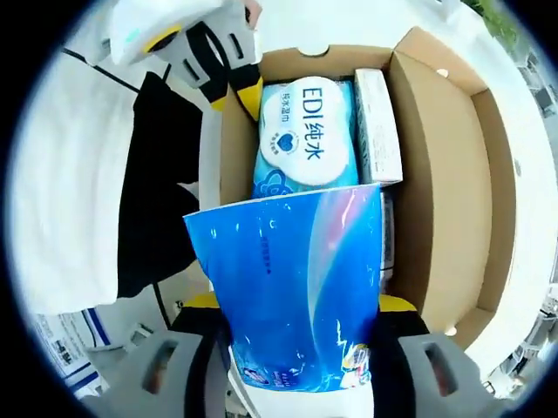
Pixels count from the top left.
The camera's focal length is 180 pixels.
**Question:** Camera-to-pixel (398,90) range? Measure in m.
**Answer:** Somewhere near 0.113 metres.

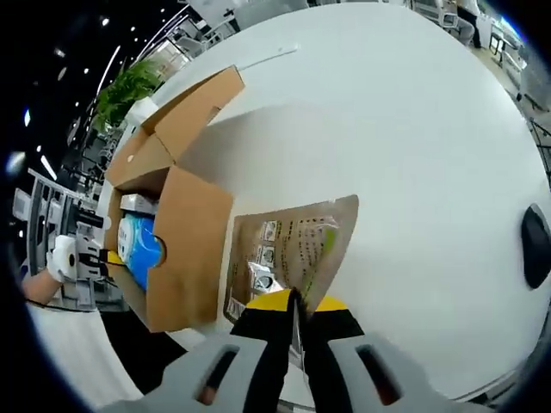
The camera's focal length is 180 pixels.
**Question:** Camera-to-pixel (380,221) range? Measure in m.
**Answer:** Somewhere near 0.143 metres.

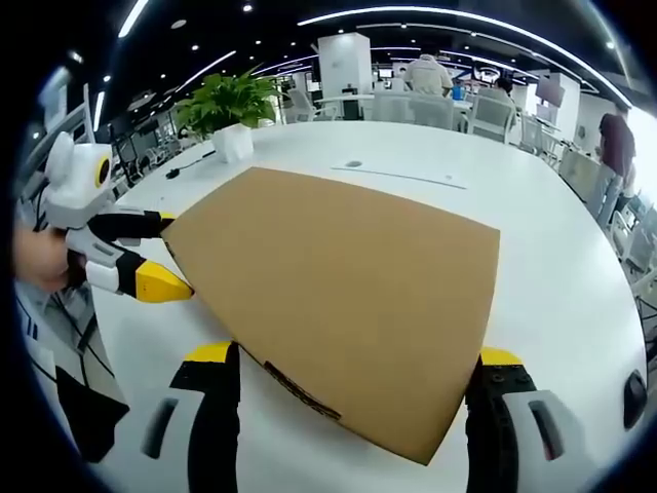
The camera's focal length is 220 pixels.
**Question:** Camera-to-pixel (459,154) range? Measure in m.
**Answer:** Somewhere near 0.520 metres.

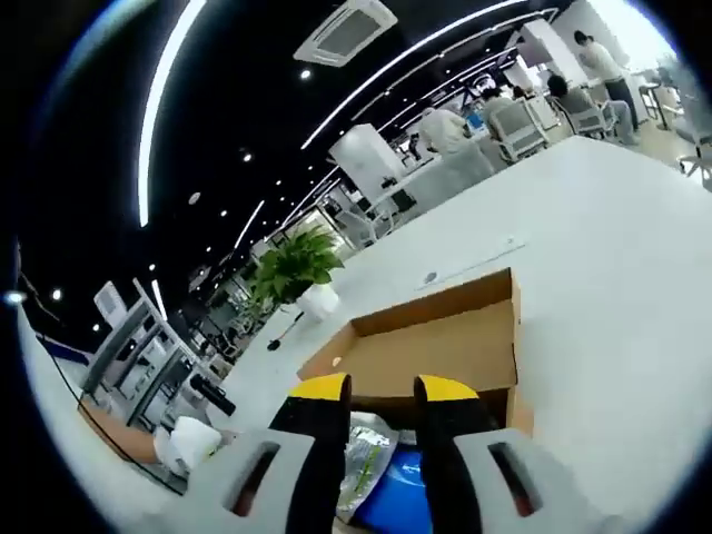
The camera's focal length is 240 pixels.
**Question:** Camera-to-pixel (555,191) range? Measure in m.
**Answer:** Somewhere near 0.461 metres.

